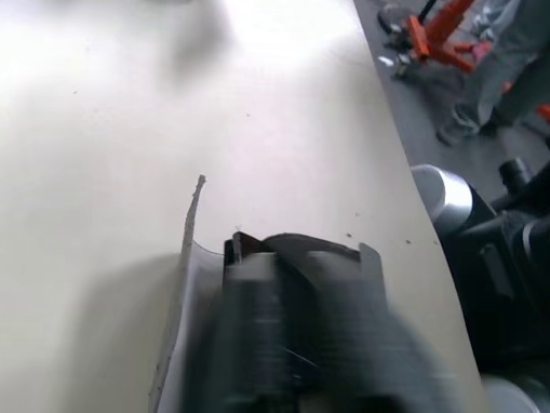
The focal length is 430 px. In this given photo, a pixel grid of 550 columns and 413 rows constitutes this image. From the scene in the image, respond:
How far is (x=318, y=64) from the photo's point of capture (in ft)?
1.018

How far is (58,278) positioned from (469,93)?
165.5cm

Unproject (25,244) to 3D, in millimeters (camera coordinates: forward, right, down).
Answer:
(154, -94, 14)

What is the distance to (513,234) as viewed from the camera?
0.357m

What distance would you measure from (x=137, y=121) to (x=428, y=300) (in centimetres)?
17.2

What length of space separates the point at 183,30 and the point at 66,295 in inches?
7.52

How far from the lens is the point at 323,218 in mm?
222

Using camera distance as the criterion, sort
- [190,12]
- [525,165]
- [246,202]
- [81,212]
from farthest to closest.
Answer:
[525,165] > [190,12] > [246,202] > [81,212]

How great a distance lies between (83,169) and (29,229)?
1.46 inches

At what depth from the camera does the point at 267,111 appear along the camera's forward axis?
0.841ft

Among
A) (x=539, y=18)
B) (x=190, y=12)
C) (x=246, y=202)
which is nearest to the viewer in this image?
(x=246, y=202)

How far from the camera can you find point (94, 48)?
233mm

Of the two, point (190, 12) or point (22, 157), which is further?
point (190, 12)

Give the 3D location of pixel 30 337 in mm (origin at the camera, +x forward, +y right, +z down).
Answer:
(137, -83, 45)

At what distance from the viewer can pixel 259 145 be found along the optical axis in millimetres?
236

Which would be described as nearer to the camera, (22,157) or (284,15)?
(22,157)

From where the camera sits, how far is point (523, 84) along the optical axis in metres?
1.492

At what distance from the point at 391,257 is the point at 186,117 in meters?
0.131

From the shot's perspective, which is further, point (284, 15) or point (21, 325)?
point (284, 15)

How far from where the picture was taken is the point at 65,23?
23.6 cm

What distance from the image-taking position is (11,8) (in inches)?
8.95

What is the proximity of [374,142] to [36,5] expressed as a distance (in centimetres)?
21.6

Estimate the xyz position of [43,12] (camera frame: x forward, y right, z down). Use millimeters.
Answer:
(235, -130, -110)
